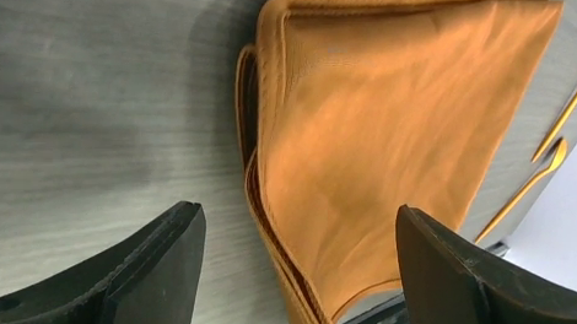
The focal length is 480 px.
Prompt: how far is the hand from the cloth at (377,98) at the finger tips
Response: 85 mm

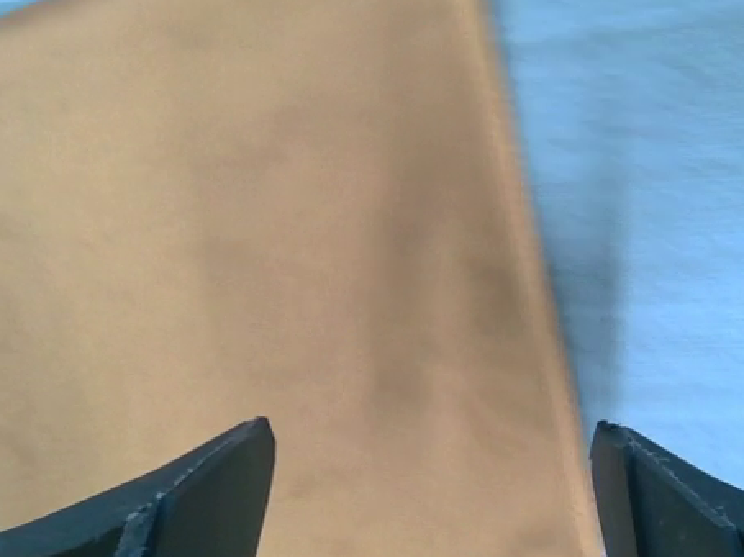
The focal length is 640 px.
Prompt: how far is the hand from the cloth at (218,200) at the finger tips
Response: 132 mm

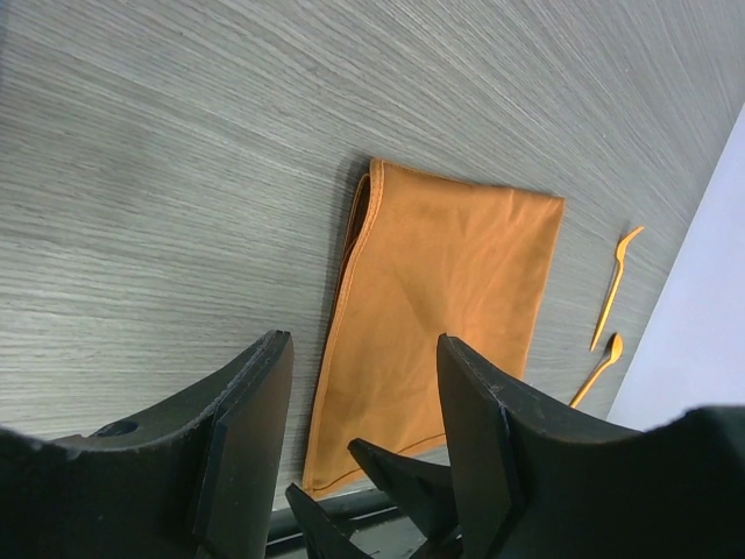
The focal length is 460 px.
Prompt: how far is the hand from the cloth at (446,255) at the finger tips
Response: 211 mm

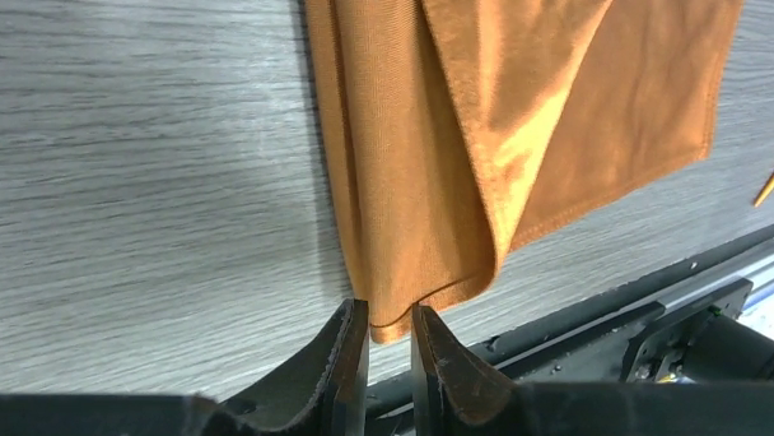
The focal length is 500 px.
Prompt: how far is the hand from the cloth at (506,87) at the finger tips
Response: 87 mm

